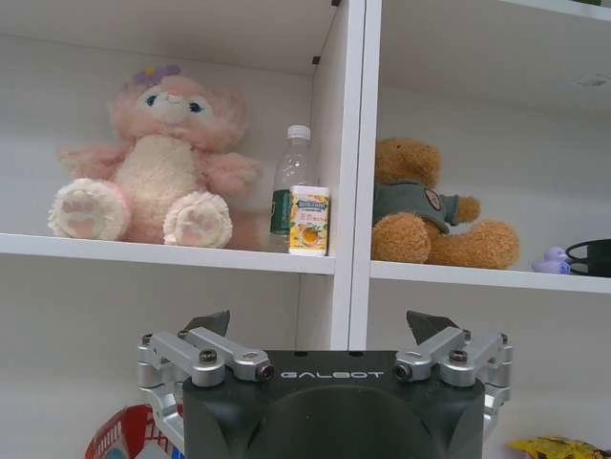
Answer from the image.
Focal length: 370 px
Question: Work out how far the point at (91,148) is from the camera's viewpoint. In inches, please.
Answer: 18.4in.

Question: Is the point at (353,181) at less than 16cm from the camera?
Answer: No.

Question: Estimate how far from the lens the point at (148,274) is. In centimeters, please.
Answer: 58.7cm.

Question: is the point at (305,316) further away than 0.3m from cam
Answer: Yes.

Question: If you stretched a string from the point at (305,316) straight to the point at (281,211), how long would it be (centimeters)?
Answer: 16.7cm.

